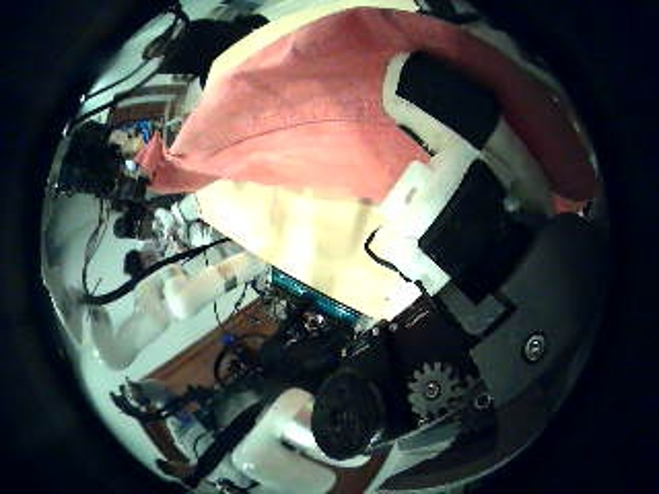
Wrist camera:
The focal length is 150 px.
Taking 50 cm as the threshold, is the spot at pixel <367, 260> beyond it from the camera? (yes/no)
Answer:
no
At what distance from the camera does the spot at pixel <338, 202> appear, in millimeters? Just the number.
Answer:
267
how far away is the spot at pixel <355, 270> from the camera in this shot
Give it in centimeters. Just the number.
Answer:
29.7
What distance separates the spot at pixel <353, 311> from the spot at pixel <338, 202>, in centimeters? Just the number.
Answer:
29.1
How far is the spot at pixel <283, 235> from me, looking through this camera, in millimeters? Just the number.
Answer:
362
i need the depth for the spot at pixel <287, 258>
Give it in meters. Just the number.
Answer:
0.382
